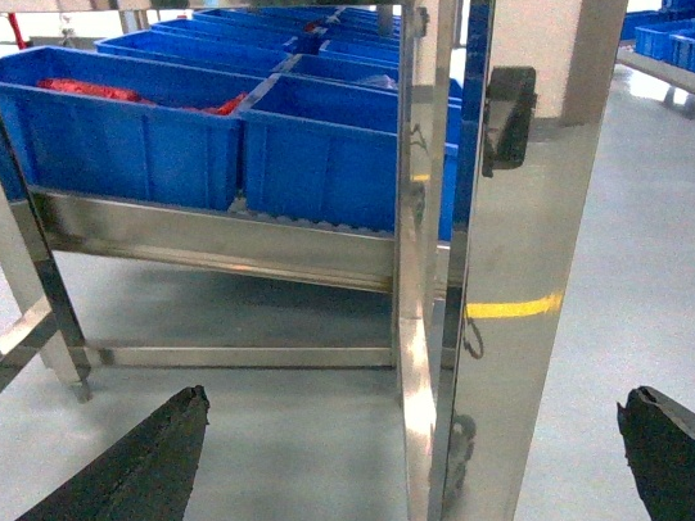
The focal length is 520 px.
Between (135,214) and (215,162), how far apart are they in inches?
6.07

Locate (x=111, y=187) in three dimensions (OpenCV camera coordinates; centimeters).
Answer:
(-39.7, -12.1, 88.3)

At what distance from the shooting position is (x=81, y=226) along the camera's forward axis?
2.841 feet

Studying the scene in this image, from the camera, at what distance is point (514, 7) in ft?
0.52

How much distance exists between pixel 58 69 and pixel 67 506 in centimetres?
125.0

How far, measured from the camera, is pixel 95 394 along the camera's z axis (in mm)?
923

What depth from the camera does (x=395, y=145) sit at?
83.6 centimetres

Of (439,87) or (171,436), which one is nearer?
(171,436)

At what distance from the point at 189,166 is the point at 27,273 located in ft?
0.96

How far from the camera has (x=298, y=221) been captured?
0.89 meters

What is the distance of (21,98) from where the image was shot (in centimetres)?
81.0

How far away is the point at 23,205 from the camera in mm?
759

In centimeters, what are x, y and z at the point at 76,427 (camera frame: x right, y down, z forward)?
(-45.1, 28.0, 85.6)

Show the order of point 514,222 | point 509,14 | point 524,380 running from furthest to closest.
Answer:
point 524,380 > point 514,222 > point 509,14

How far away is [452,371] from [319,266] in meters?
0.67

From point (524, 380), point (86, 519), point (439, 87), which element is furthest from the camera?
point (439, 87)

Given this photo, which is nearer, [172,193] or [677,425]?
[677,425]

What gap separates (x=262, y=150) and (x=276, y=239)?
5.71 inches

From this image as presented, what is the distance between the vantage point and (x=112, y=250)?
0.89 m

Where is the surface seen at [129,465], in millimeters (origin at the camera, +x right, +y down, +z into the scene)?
(-33, 31, 78)

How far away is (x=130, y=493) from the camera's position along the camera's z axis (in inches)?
3.02

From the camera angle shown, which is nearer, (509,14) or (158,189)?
(509,14)

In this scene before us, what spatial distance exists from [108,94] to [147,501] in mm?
1137
